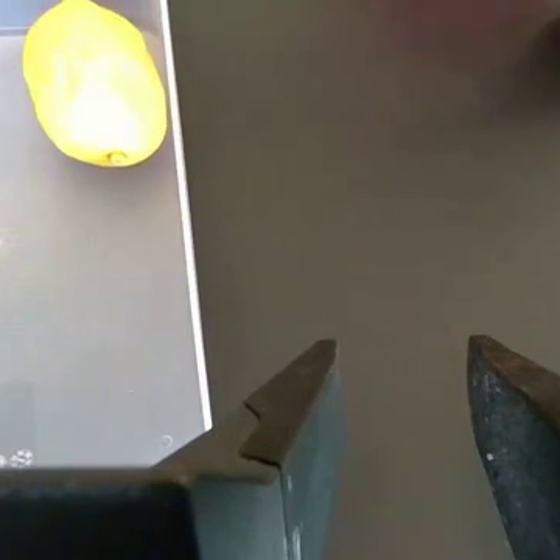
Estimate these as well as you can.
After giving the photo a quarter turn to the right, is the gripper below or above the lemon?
below
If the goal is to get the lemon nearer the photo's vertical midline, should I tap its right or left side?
left
